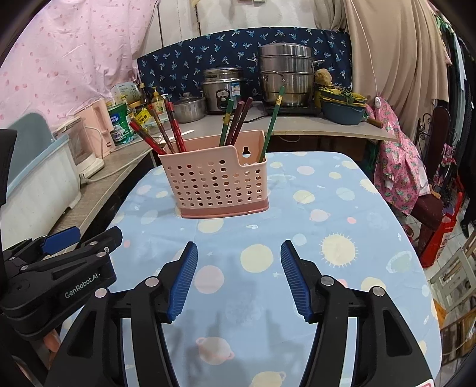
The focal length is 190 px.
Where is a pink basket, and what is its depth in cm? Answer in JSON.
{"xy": [214, 180], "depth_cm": 31.7}
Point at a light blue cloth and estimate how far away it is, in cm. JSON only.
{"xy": [357, 243], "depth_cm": 26.8}
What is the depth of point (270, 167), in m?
0.492
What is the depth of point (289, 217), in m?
0.342
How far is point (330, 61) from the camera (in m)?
0.798
